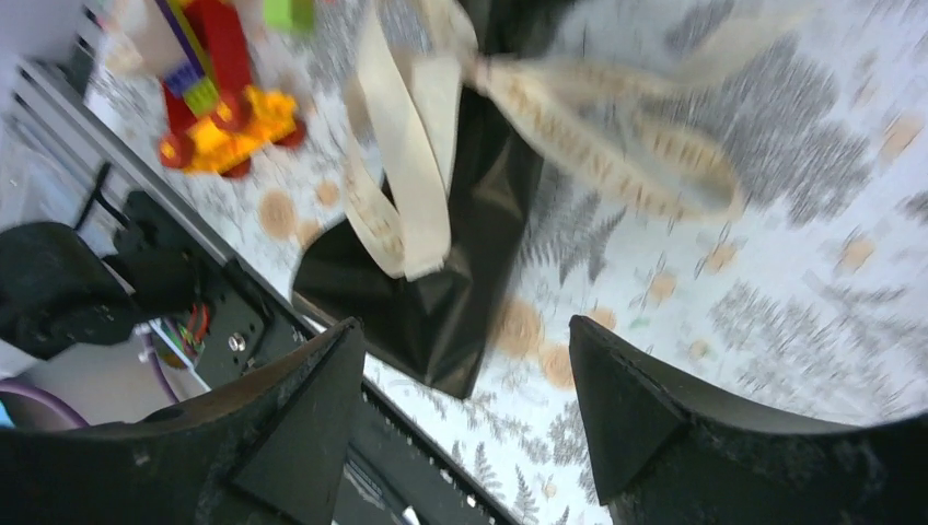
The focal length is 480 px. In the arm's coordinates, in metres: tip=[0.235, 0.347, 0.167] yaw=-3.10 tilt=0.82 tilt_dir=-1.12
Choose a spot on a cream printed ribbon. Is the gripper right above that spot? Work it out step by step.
Cream printed ribbon: pixel (662, 170)
Where the gripper would land: (573, 263)
Gap right in the picture: about 0.049 m
Gap up in the picture: about 0.056 m
Picture right, in the arm's axes = (cos(yaw), sin(yaw)) = (cos(-3.10), sin(-3.10)) = (-0.999, -0.042)
Picture up, in the arm's axes = (-sin(yaw), cos(yaw)) = (0.042, -0.999)
Move = gap right * picture right + gap up * picture up = 0.049 * (-0.999, -0.042) + 0.056 * (0.042, -0.999) = (-0.047, -0.058) m
Target = tip + move = (0.235, 0.347) + (-0.047, -0.058) = (0.188, 0.289) m
Length of the move = sqrt((-0.047)^2 + (-0.058)^2) = 0.075 m
Lined up (within 0.02 m)? 0.075 >= 0.02, so no
